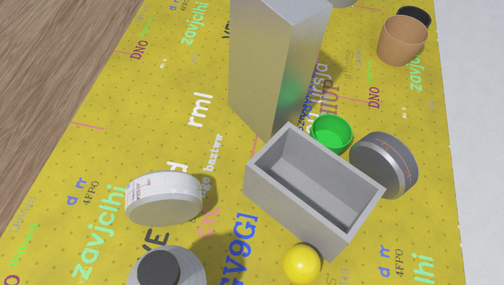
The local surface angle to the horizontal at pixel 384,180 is 90 deg.
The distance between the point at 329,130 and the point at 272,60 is 0.18 m.
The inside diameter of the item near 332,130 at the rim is 0.05 m.
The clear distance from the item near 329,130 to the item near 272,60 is 0.02 m.
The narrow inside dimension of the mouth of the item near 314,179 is 0.07 m.
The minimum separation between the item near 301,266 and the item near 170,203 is 0.11 m.
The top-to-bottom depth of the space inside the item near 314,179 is 0.07 m.
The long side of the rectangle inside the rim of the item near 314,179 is 0.12 m.
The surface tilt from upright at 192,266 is 33 deg.
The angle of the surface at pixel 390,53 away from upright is 8 deg.
